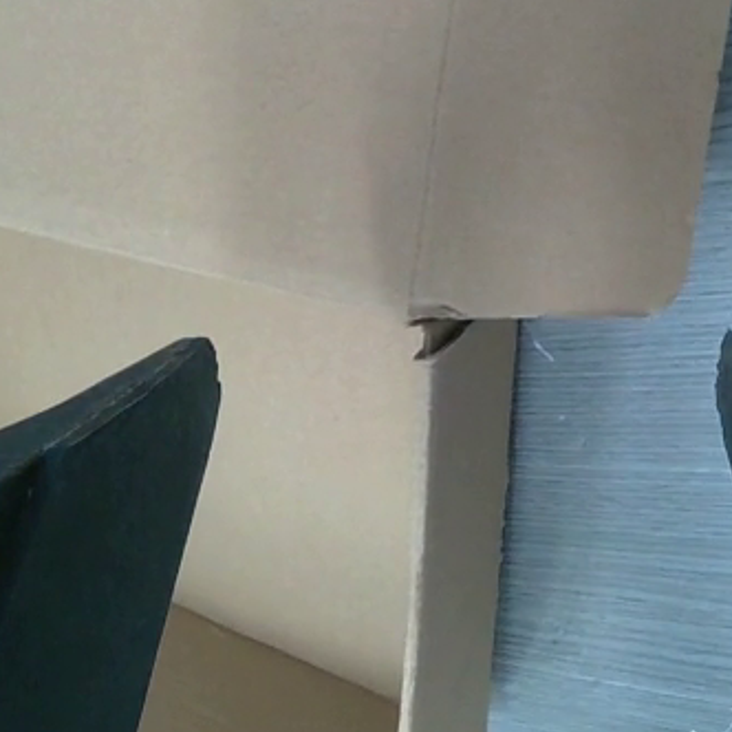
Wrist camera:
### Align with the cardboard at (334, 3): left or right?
Left

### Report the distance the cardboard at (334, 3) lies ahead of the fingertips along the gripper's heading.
83 millimeters

